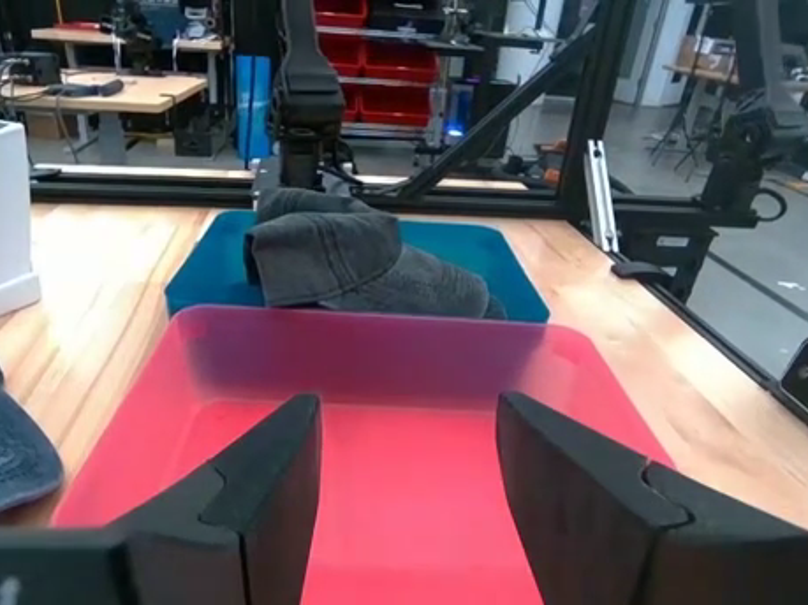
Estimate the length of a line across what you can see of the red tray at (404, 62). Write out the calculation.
Physical size: about 47.4 cm
Edge pixels: (362, 57), (437, 66)
Size in the image = sqrt((437 - 362)^2 + (66 - 57)^2) = 76 px
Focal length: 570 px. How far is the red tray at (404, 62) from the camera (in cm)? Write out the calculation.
Distance = focal length * physical size / size in the image = 570 * 47.4 / 76 = 355.5 cm
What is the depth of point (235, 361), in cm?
36.8
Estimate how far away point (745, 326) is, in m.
2.35
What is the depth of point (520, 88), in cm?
72.1
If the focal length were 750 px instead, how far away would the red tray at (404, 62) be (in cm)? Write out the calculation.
Distance = focal length * physical size / size in the image = 750 * 47.4 / 76 = 467.8 cm
